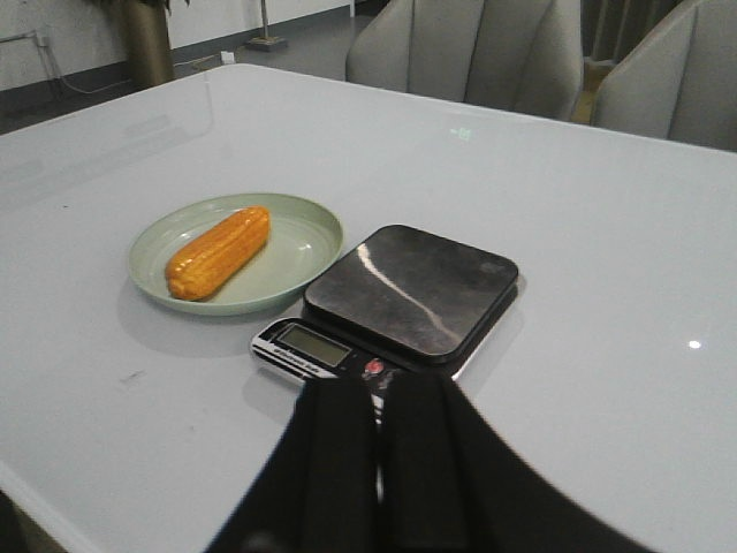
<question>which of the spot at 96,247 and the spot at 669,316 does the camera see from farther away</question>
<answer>the spot at 96,247</answer>
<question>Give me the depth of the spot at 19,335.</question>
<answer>~46.8 cm</answer>
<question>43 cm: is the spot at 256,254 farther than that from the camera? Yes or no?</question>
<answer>yes</answer>
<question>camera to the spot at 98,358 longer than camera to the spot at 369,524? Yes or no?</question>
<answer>yes</answer>
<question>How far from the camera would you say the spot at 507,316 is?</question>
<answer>~47.6 cm</answer>
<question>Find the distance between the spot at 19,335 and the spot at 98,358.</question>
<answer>~8.2 cm</answer>
